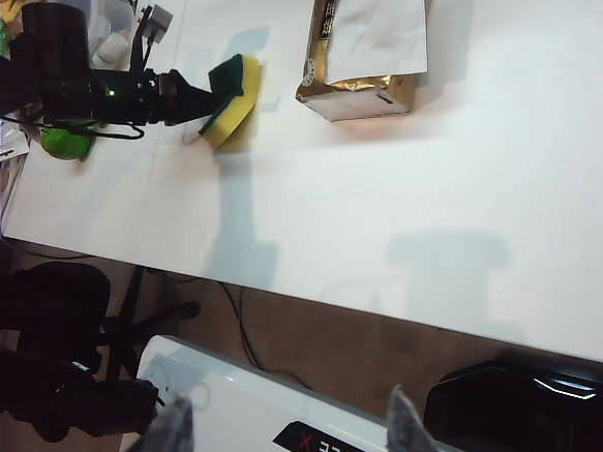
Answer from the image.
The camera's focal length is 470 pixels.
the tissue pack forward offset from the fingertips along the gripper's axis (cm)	32.0
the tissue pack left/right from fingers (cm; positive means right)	3.4
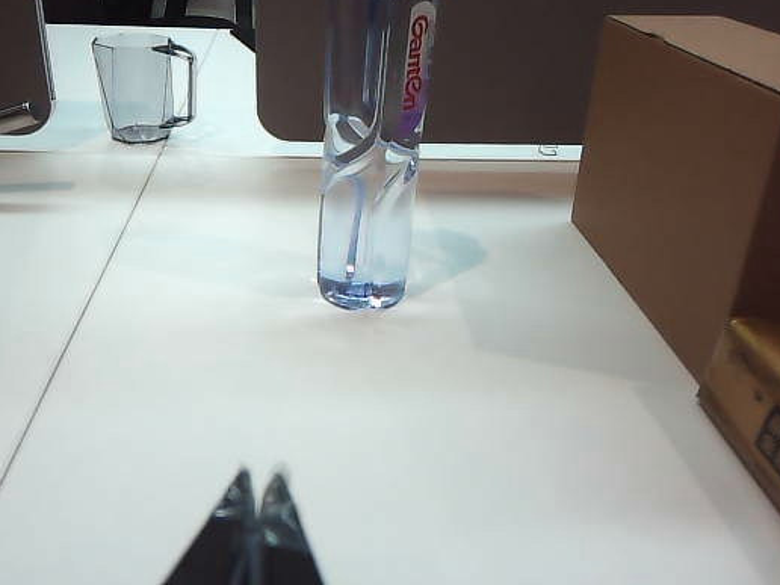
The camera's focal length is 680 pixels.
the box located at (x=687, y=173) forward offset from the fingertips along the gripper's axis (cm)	31.0
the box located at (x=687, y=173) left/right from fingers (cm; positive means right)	22.0
